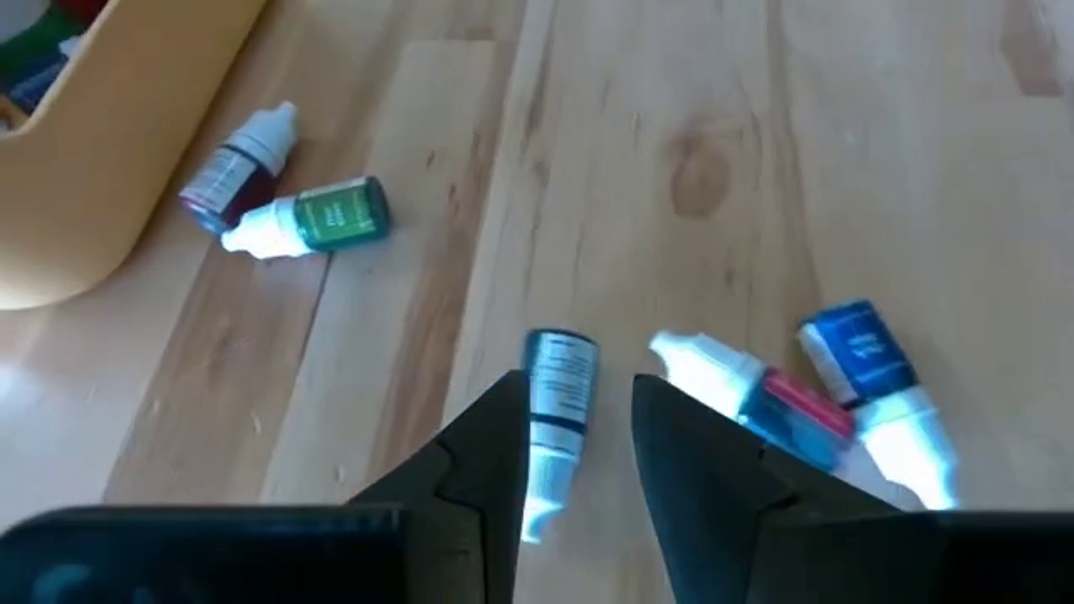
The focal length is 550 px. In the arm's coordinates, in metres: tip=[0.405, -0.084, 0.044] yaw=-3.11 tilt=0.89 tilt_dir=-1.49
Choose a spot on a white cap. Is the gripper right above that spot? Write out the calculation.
White cap: at (265, 136)
Going straight down, the gripper lands at: (590, 435)
Offset right in the image ≈ -0.101 m
Offset up in the image ≈ 0.097 m
Image right, in the arm's axes = (cos(yaw), sin(yaw)) = (cos(-3.11), sin(-3.11)) = (-1.000, -0.032)
Image up, in the arm's axes = (-sin(yaw), cos(yaw)) = (0.032, -1.000)
Move = offset right × image right + offset up × image up = -0.101 × (-1.000, -0.032) + 0.097 × (0.032, -1.000) = (0.104, -0.094) m
Goal = tip + move = (0.405, -0.084) + (0.104, -0.094) = (0.509, -0.178) m
Length of the move = √(0.104² + (-0.094)²) = 0.140 m
Lined up (within 0.02 m)? 0.140 ≥ 0.02, so no
